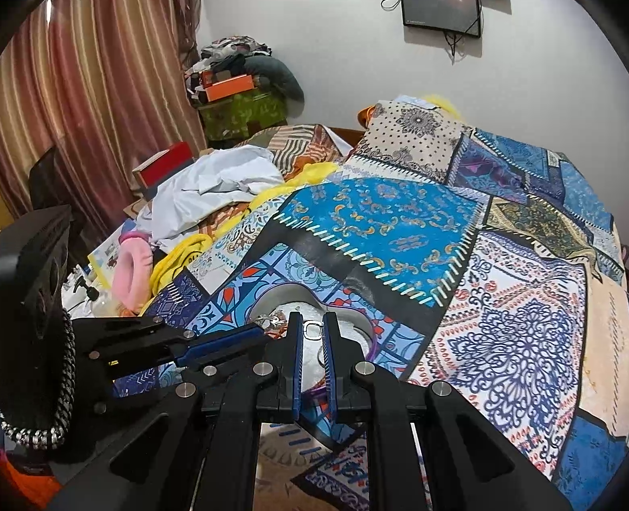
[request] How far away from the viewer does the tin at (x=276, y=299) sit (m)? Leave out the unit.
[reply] 0.20
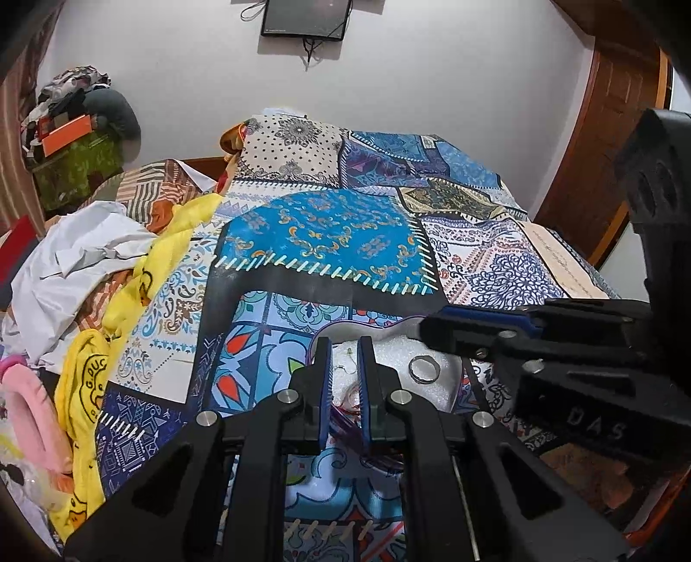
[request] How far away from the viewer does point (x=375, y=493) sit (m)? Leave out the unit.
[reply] 0.12
